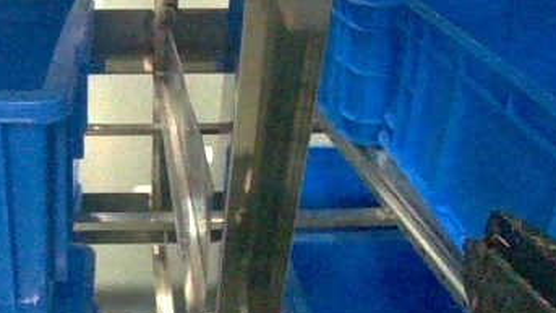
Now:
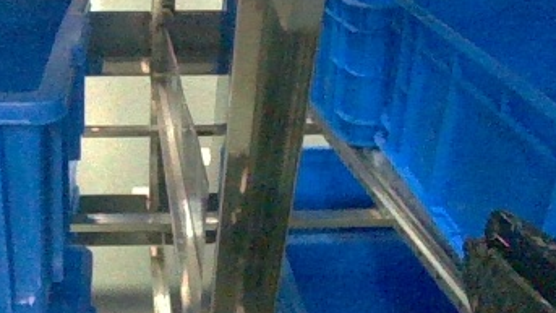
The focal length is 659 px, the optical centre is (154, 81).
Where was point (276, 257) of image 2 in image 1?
[281, 255]
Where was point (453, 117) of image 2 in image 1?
[458, 116]
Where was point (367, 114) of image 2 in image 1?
[371, 113]
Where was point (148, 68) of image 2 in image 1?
[151, 67]
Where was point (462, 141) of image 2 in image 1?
[467, 141]
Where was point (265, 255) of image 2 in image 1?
[270, 253]
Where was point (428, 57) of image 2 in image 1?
[433, 56]
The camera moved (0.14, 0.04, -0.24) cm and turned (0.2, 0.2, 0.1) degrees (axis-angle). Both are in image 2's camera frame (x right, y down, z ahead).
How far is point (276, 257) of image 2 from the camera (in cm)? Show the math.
In image 1: (281, 255)
Lens distortion: small
With the camera's turn undone = (281, 255) rotated by (-0.2, -0.2, -0.1) degrees = (279, 257)
Shift in x = 279 - 276 = 3 px, too small to triangulate
Depth ≈ 35.7 cm
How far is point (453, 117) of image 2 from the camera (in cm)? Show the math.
In image 1: (458, 116)
Lens distortion: small
With the camera's turn undone = (458, 116) rotated by (-0.2, -0.2, -0.1) degrees = (455, 118)
Shift in x = 455 - 453 = 2 px, too small to triangulate
Depth ≈ 53.8 cm
